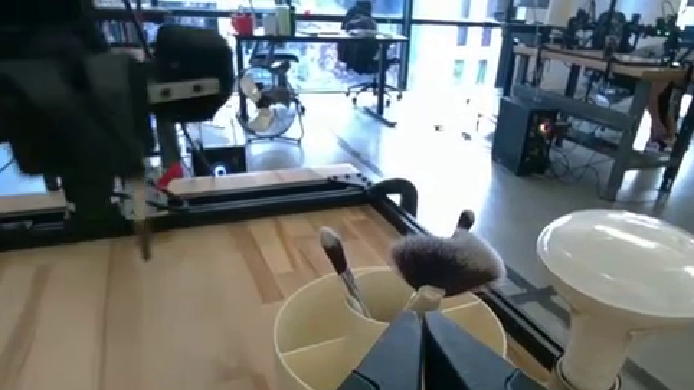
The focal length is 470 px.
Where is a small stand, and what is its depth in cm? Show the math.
Location: (634, 266)
Endpoints: (547, 226), (646, 334)
Size in pixels = sqrt((646 - 547)**2 + (334 - 226)**2) = 147 px
True size ~ 7.5 cm
Distance from the camera = focal length * true size / size in pixels = 470 * 7.5 / 147 = 24.0 cm
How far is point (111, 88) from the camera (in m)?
0.238
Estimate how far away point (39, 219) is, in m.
0.564
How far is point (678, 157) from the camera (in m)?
3.127
